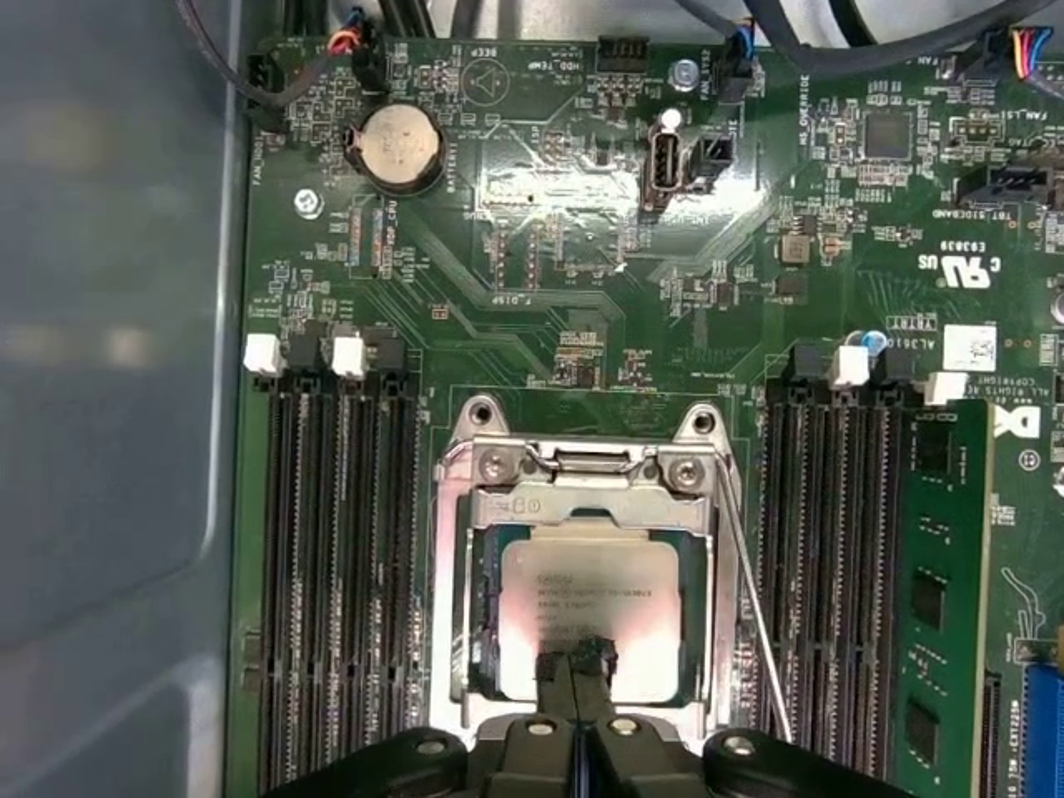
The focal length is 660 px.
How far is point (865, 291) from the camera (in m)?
0.166
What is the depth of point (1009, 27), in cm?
14.9
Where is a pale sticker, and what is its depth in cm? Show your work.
Position in the image: (970, 344)
Opposite edges: (943, 348), (996, 348)
Apparent size = 996 − 943 = 53 px
True size ≈ 1.3 cm
Distance from the camera = focal length × true size / apparent size = 660 × 1.3 / 53 = 16.2 cm
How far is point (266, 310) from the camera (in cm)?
17.0
